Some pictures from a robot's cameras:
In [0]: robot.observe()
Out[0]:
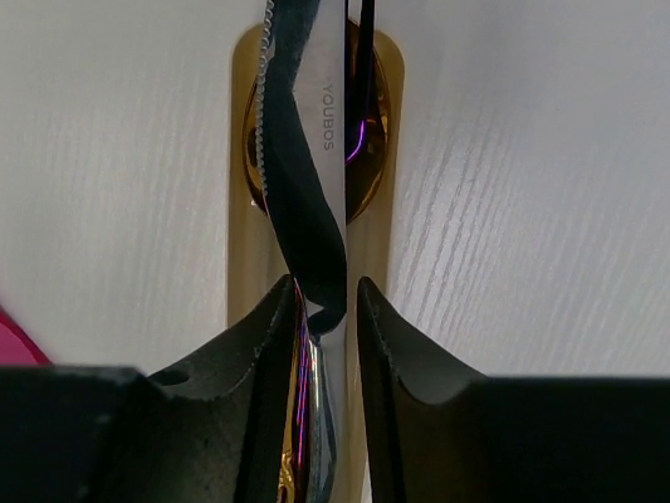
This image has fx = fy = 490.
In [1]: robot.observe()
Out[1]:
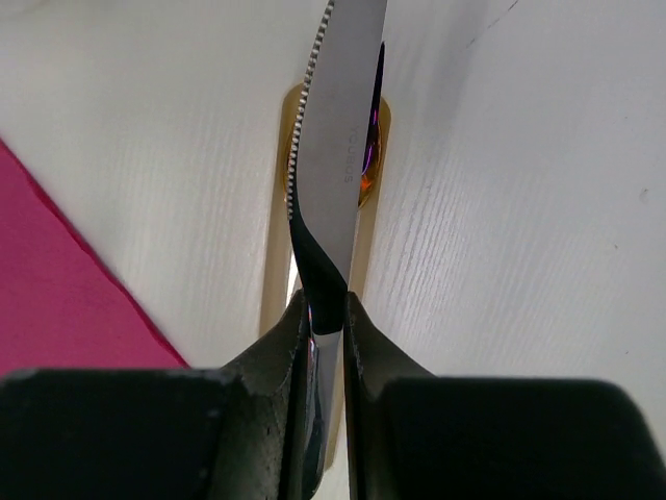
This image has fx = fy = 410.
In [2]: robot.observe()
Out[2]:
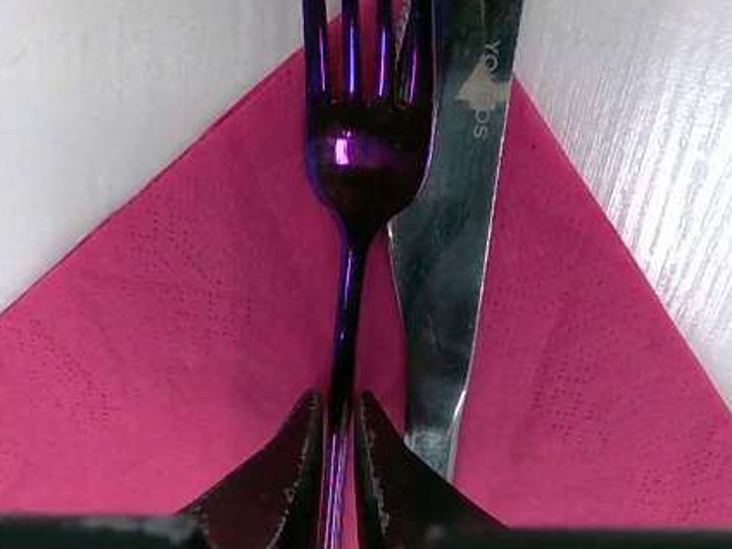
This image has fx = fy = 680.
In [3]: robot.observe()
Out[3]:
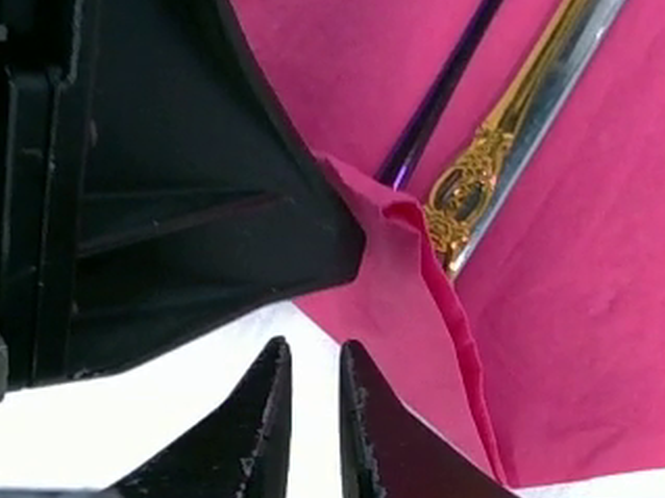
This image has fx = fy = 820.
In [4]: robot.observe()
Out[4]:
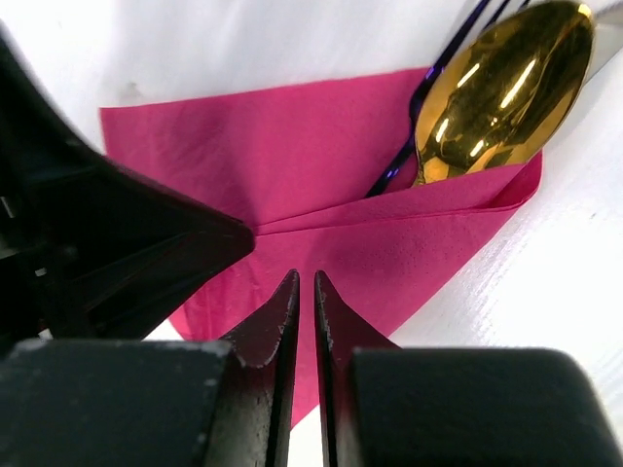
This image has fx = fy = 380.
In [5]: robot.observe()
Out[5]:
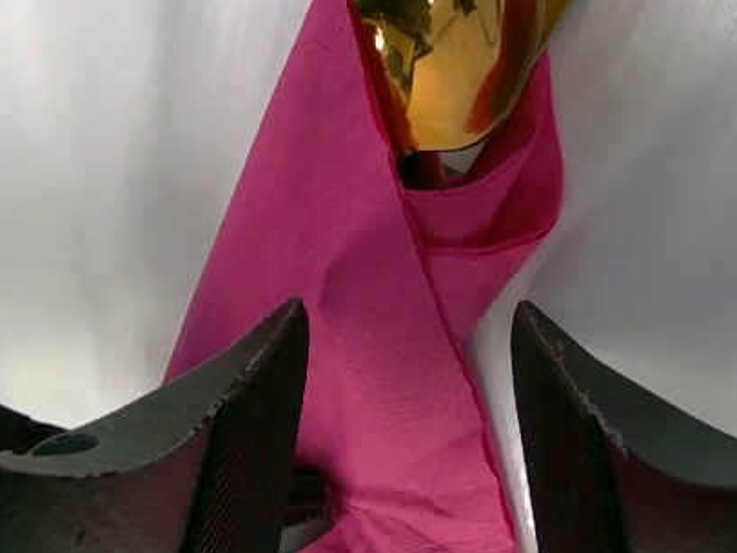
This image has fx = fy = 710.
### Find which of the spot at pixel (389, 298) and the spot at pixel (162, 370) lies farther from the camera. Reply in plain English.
The spot at pixel (162, 370) is farther.

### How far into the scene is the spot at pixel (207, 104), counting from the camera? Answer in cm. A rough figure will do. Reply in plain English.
I'd say 18 cm.

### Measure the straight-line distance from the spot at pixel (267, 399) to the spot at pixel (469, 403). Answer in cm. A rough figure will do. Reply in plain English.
Roughly 7 cm.

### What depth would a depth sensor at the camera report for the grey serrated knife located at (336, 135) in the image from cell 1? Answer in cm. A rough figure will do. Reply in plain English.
Approximately 12 cm.

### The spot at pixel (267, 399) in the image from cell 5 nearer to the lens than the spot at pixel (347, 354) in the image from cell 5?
yes

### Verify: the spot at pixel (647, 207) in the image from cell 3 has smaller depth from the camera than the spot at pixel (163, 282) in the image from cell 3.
no

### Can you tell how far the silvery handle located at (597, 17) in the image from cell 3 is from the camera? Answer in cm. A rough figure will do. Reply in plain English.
The camera is 22 cm from the silvery handle located at (597, 17) in the image from cell 3.

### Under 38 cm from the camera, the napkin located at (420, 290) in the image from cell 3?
yes

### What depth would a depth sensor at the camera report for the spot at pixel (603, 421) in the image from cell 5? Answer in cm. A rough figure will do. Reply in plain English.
Depth: 8 cm.

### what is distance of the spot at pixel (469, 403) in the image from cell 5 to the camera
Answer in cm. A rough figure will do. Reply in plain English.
Looks like 16 cm.

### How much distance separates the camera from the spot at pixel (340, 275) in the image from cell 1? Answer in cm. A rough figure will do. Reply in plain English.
I'd say 14 cm.

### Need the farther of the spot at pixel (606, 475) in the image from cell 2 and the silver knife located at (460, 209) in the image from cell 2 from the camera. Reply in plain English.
The spot at pixel (606, 475) in the image from cell 2, it's more distant.

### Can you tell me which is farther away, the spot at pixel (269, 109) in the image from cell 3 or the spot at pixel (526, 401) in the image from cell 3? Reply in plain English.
The spot at pixel (526, 401) in the image from cell 3 lies farther out.

